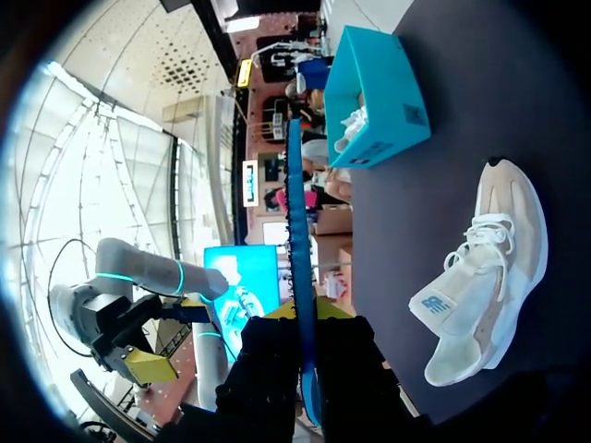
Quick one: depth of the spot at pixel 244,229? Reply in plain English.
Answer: From the lens, the spot at pixel 244,229 is about 653.0 centimeters away.
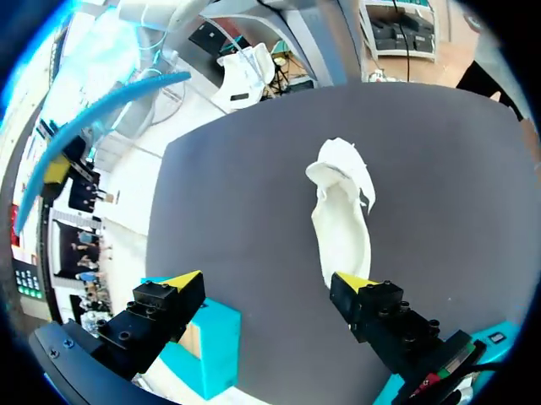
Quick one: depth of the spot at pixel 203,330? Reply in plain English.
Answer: From the lens, the spot at pixel 203,330 is about 29.3 centimeters away.
